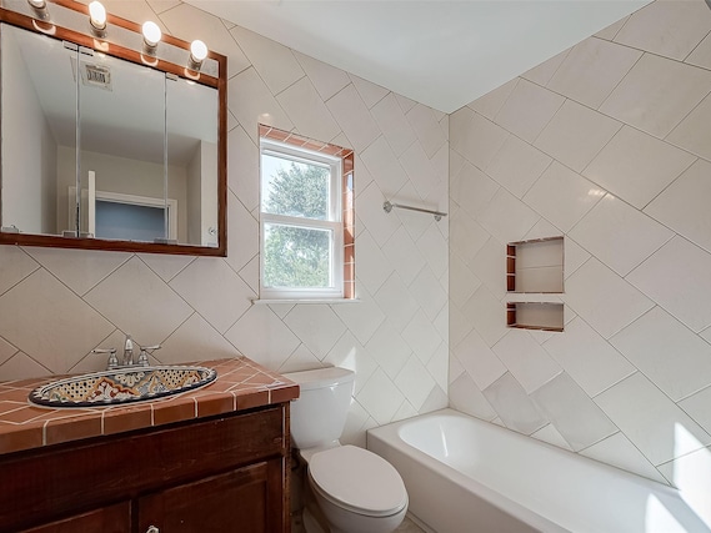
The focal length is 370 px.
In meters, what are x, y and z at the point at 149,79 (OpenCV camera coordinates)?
(-0.84, -0.77, 1.46)

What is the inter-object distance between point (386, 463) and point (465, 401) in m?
1.01

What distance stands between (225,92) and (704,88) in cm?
198

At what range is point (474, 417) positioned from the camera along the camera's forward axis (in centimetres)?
237

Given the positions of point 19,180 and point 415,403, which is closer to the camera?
point 19,180

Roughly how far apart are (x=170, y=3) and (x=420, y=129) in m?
1.55

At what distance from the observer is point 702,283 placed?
1508 mm

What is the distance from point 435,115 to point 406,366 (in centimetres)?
170

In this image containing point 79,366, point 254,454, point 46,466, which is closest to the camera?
point 46,466

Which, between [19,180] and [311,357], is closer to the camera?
[19,180]

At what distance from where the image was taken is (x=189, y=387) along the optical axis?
1108mm

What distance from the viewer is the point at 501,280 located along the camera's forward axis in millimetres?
2246

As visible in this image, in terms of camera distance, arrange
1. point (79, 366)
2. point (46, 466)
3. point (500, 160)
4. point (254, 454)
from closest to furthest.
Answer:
point (46, 466) < point (254, 454) < point (79, 366) < point (500, 160)

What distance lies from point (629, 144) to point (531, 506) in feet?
5.96

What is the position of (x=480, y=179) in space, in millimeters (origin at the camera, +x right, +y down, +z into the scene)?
(798, -561, 2381)

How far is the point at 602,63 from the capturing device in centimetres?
183

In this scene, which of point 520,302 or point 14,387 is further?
point 520,302

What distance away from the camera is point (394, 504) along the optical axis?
1.32 m

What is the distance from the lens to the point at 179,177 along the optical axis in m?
1.52

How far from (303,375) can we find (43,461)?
1057mm

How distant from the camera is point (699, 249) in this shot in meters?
1.52

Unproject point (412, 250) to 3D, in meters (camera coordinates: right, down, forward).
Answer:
(0.37, -0.11, 2.38)

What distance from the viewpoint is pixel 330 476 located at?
1477mm
